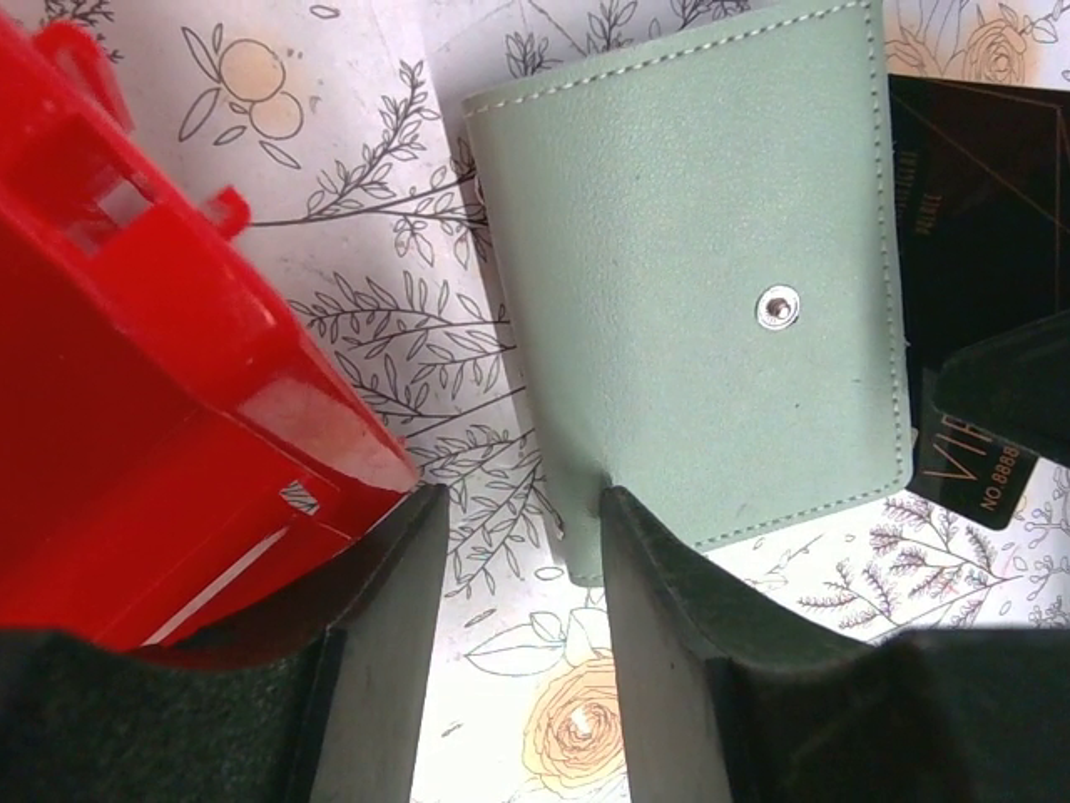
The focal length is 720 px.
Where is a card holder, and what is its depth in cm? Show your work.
Position in the image: (681, 158)
Opposite edges: (516, 331), (894, 246)
Size in the image = sqrt((894 - 516)^2 + (331 - 246)^2) = 387 px
Physical size: about 7.5 cm
Distance = focal length * physical size / size in the image = 720 * 7.5 / 387 = 14.0 cm
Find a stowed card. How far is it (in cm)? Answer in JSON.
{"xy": [1030, 179], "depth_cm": 12.4}
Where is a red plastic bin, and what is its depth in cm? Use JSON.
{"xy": [86, 393], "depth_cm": 11.5}
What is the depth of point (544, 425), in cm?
14.9
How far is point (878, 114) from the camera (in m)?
0.13
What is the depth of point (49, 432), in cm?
11.4
